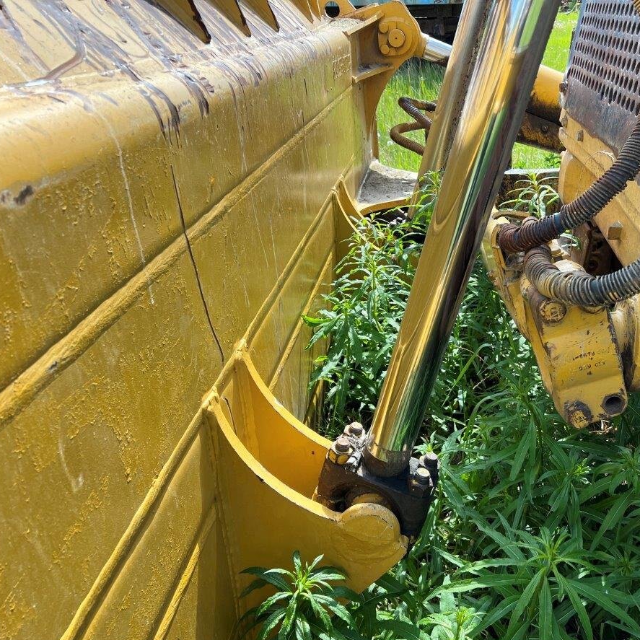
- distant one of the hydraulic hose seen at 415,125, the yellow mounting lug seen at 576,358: hydraulic hose
